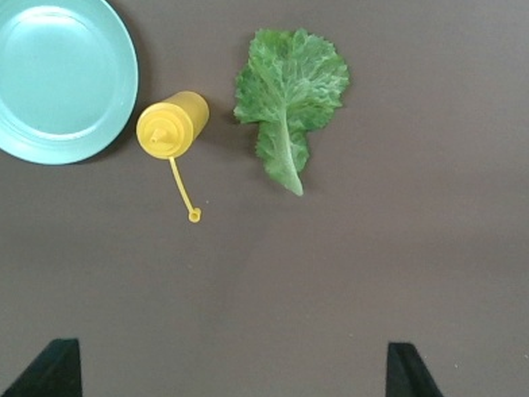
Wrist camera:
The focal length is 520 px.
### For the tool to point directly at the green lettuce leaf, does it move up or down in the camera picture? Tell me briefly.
Up, toward the green lettuce leaf.

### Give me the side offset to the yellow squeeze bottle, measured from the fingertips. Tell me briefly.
Looks like 0.069m to the left.

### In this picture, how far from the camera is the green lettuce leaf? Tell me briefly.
The camera is 0.548m from the green lettuce leaf.

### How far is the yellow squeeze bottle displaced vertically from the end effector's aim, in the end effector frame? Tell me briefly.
Just 0.063m up.

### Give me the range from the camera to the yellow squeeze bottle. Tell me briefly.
Approximately 0.424m.

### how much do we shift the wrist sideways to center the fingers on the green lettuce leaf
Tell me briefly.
For the green lettuce leaf: 0.034m to the right.

